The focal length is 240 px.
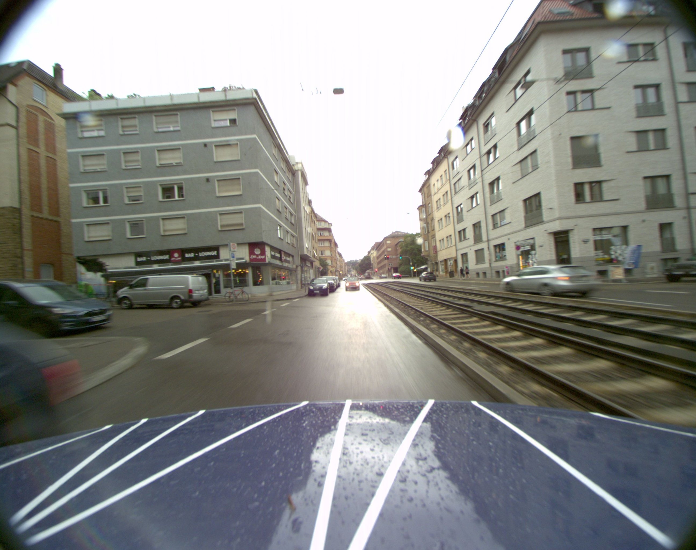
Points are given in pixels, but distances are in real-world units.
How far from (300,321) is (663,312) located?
36.8 ft

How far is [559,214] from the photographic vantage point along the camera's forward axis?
61.1 ft

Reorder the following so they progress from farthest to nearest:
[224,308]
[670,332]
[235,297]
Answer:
1. [235,297]
2. [224,308]
3. [670,332]

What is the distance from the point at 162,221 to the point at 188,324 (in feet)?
47.6

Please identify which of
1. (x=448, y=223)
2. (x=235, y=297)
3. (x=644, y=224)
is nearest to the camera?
(x=235, y=297)

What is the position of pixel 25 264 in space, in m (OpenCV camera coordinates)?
(-26.49, -1.08, 20.02)

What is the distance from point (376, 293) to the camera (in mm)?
20885

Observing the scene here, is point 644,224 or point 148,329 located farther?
point 644,224

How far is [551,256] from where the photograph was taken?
19668 mm

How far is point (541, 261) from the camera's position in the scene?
20685 millimetres

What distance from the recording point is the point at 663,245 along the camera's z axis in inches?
746

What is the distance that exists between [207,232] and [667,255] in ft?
115

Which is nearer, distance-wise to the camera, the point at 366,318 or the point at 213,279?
the point at 366,318

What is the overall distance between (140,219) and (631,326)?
2755 cm

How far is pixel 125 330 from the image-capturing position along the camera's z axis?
29.1 feet

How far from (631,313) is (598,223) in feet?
55.7

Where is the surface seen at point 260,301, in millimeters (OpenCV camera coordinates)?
(-6080, 1652, 16652)

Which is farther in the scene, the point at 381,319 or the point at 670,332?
the point at 381,319

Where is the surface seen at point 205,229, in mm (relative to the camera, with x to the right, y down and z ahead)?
(-11711, -3947, 19905)

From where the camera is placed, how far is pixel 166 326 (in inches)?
369

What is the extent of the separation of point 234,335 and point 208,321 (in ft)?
12.2

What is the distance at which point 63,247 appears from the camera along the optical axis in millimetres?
22722

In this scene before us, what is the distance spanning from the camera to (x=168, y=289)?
1402 centimetres
